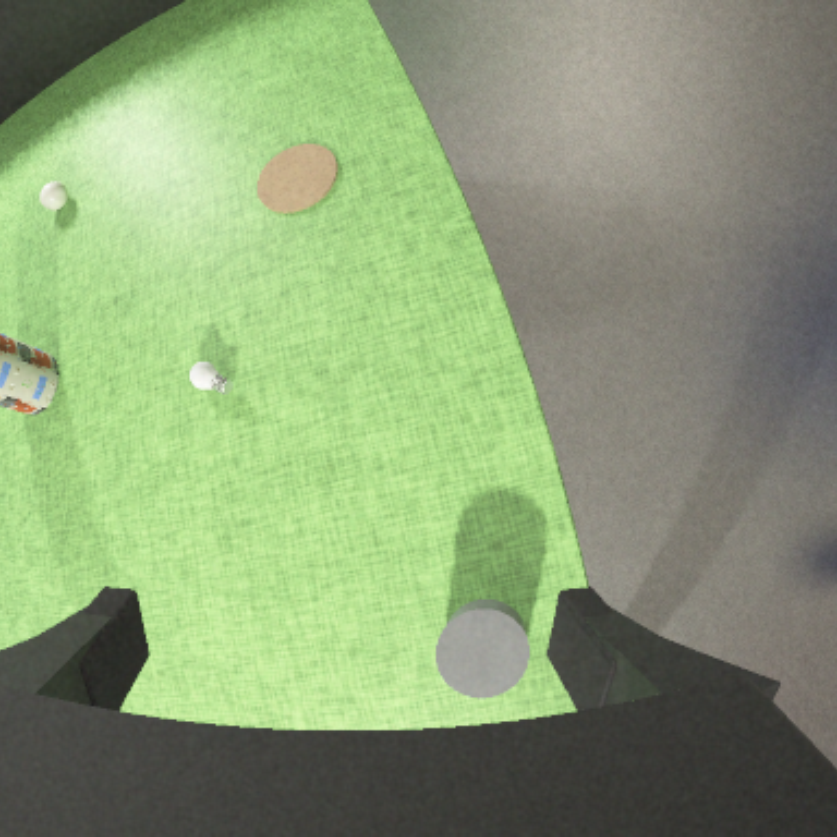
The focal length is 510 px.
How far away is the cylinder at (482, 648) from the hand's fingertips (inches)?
9.4 inches
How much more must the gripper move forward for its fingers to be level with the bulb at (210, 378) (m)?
0.336 meters
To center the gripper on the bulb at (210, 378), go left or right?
Left
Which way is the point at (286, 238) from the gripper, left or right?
Left
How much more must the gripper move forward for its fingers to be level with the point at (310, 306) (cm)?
35.6 centimeters
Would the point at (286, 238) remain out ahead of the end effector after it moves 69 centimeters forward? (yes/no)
No
